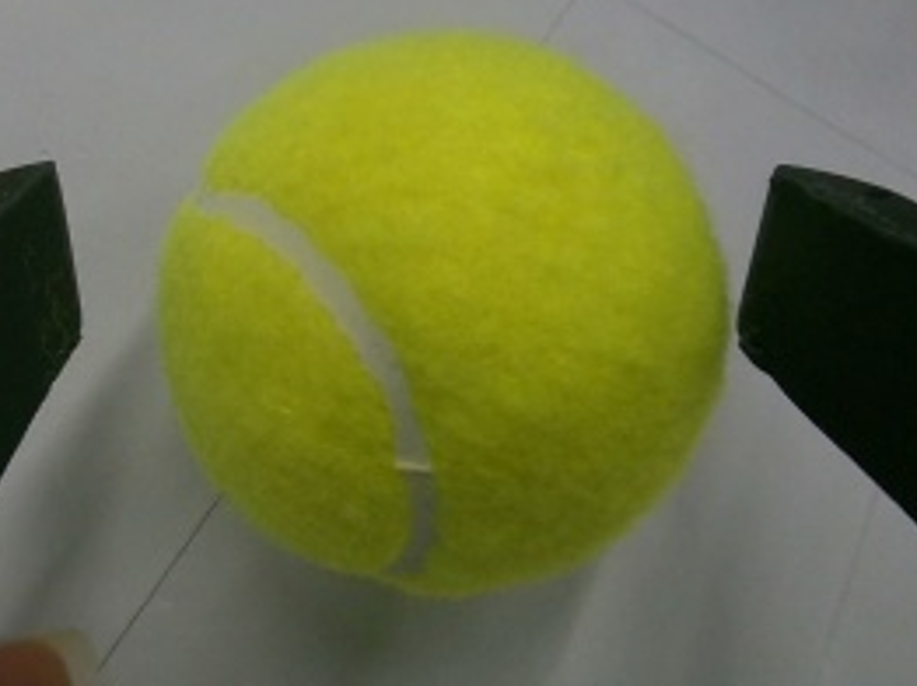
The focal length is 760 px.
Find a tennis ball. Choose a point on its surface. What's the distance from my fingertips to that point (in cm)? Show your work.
Where the fingertips would meet: at (393, 233), depth ~ 10.8 cm
Tennis ball: at (446, 281), depth ~ 6.5 cm
Forward = object depth - fingertip depth = 6.5 - 10.8 = -4.3 cm
Right of the fingertips ~ 0.3 cm
Down from the fingertips ~ 0.6 cm
Total distance = sqrt(forward**2 + right**2 + down**2) = sqrt((-4.3)**2 + 0.3**2 + 0.6**2) = 4.4 cm
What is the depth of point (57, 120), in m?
0.134
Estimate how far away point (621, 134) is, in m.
0.074
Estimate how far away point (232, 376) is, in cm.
7.1
